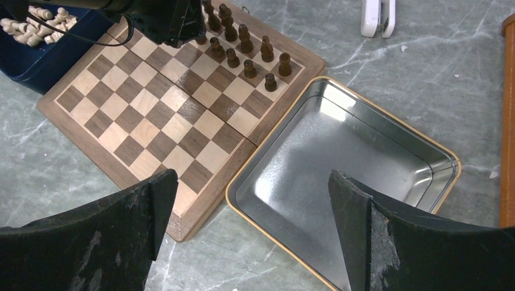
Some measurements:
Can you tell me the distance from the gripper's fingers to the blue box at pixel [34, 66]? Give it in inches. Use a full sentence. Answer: The blue box at pixel [34, 66] sits 14.5 in from the gripper's fingertips.
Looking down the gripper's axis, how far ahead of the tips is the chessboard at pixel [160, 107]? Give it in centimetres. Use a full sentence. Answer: Only counting the approach direction, the chessboard at pixel [160, 107] is forward of the fingertip plane by 17.6 cm.
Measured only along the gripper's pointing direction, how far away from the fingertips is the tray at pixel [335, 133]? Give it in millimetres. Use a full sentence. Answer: The axial distance from the jaws to the tray at pixel [335, 133] is 146 mm.
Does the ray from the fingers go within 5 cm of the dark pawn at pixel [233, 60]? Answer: No.
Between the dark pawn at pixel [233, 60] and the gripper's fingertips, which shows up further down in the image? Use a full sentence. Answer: The gripper's fingertips are further down in the image.
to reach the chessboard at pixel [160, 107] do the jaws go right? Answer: No.
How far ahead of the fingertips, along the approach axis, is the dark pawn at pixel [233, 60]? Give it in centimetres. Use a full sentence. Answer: Ignoring sideways offset, the dark pawn at pixel [233, 60] is ahead of the fingertips along the gripper's pointing direction by 22.1 cm.
